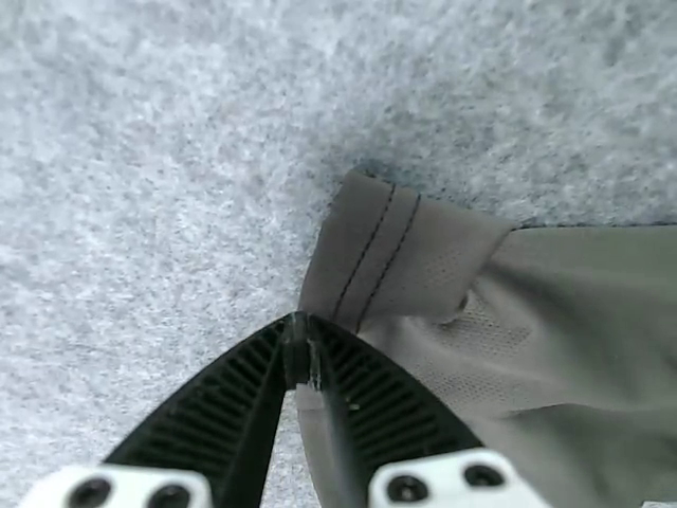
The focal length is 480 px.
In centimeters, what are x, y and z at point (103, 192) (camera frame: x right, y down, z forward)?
(-5.6, -1.4, 12.1)

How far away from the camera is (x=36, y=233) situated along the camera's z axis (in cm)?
12.8

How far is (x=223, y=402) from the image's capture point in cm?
9.3

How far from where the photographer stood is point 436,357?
0.14m

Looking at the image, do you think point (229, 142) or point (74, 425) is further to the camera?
point (74, 425)

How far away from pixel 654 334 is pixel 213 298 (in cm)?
13.1

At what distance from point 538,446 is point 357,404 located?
11.0cm

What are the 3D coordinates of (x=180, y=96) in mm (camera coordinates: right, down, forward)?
(-33, -34, 108)

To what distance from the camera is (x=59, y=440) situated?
0.615 ft

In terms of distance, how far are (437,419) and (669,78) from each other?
96 mm

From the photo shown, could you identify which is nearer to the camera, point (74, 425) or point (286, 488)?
point (74, 425)

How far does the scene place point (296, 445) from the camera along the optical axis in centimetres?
19.7

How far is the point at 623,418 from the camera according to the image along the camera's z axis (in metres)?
0.16

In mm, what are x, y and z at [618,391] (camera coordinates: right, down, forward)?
(89, 43, 147)

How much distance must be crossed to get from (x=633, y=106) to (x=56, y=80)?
0.434 ft

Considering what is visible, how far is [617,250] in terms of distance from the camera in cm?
13.1

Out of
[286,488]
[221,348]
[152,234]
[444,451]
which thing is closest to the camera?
[444,451]

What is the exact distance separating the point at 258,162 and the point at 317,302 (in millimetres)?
42

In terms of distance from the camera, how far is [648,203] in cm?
13.4

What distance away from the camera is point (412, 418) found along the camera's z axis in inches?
3.45

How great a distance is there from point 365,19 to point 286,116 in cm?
2.7

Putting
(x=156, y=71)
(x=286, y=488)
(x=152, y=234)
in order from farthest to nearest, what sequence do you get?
(x=286, y=488)
(x=152, y=234)
(x=156, y=71)

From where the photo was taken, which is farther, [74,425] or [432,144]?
[74,425]
